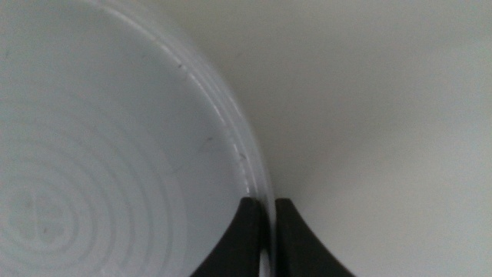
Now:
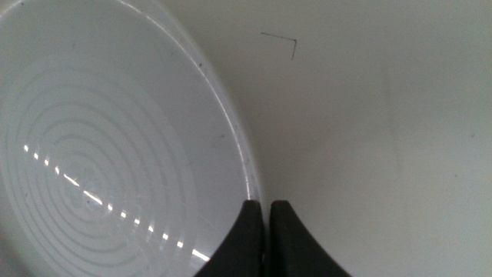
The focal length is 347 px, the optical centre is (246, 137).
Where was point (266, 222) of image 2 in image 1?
moved
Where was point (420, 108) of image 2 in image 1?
out of view
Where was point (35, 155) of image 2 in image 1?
out of view
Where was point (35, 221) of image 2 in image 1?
out of view
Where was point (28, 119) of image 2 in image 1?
out of view
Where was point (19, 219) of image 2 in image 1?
out of view
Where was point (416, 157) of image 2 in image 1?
out of view
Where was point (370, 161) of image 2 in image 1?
out of view
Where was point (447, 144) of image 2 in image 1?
out of view
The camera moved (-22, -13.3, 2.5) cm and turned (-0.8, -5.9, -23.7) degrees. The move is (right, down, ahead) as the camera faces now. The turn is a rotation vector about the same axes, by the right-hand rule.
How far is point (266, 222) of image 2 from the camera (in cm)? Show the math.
Same point in image 1: it moved, so can't triangulate
Depth ≈ 13.9 cm
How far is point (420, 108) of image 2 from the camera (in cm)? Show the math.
Same point in image 1: out of view, so can't triangulate
Depth ≈ 12.6 cm
